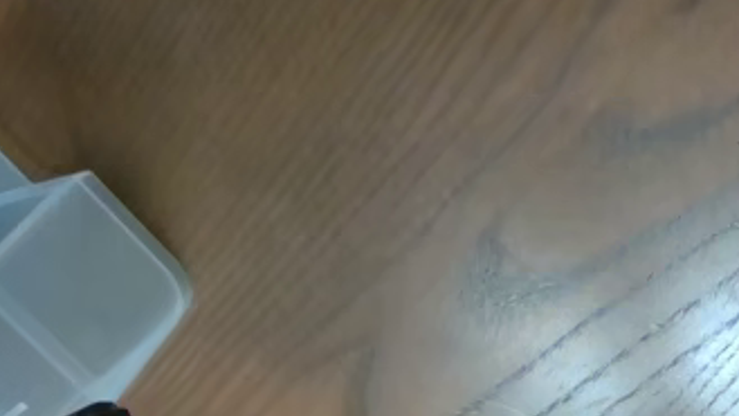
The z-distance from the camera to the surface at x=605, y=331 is 27.1 cm.
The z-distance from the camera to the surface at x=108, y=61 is 28.7 cm.
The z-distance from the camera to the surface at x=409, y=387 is 30.0 cm.
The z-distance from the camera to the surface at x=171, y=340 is 32.2 cm.
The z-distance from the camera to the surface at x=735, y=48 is 22.8 cm.
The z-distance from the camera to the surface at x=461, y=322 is 28.5 cm.
